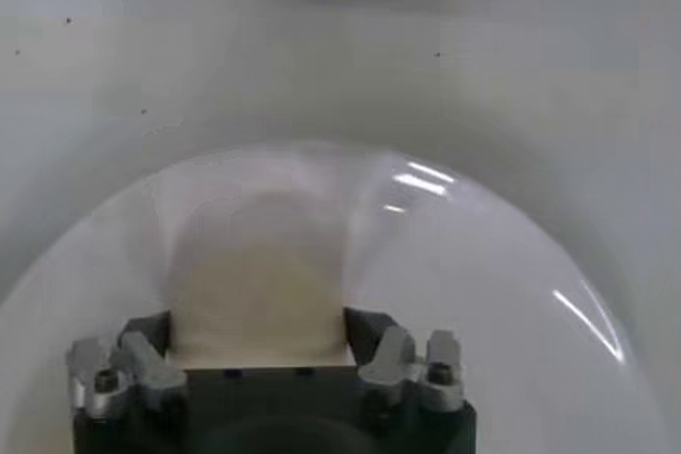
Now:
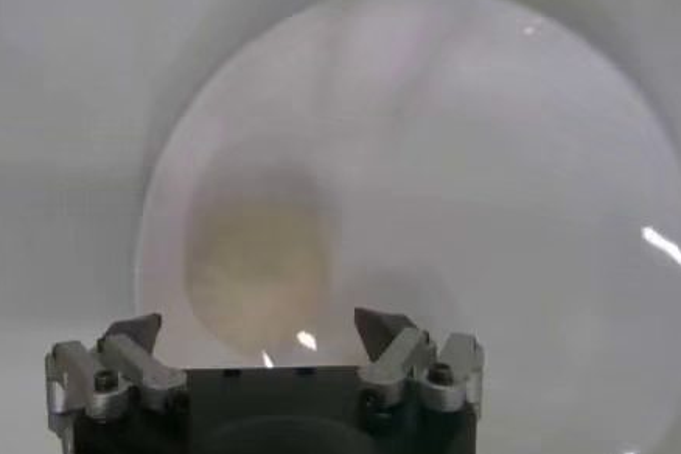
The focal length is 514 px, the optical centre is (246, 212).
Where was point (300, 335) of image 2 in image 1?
out of view
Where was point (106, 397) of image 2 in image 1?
on the gripper
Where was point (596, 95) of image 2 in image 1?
[521, 251]
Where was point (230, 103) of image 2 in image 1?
[57, 295]
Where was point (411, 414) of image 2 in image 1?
on the gripper
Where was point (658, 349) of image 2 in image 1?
out of view
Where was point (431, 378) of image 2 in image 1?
on the gripper
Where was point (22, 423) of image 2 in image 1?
out of view
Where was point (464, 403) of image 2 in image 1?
on the gripper
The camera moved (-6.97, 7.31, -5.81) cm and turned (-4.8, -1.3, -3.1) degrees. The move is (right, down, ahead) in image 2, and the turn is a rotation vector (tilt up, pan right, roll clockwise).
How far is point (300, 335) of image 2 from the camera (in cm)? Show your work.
Match in image 1: out of view, so can't triangulate
Depth by eye: about 30.1 cm
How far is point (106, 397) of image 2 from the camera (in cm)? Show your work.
Match in image 1: it moves with the camera, so can't triangulate
Depth by eye: about 14.5 cm
